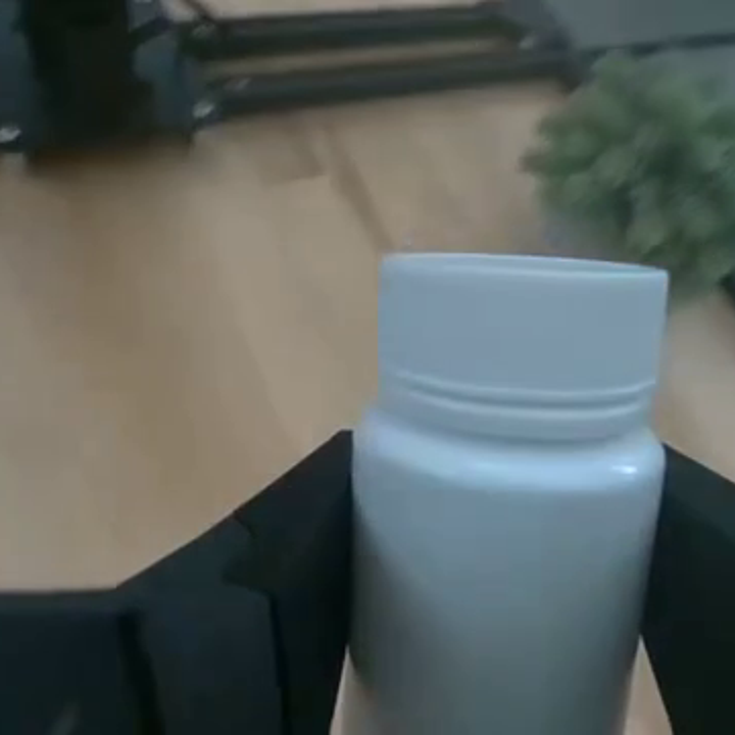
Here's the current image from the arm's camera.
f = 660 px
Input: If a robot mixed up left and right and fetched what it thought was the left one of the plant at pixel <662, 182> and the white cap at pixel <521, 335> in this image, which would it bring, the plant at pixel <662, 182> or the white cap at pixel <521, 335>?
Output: the plant
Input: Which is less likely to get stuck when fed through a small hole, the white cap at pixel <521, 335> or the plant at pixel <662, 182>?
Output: the white cap
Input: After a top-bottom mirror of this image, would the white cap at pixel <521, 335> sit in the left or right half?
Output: right
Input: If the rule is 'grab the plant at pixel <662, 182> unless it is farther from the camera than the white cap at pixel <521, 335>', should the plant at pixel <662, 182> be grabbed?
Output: no
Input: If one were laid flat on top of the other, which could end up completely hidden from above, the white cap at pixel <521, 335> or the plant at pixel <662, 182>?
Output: the white cap
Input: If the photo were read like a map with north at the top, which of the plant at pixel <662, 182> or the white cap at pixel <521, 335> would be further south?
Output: the white cap
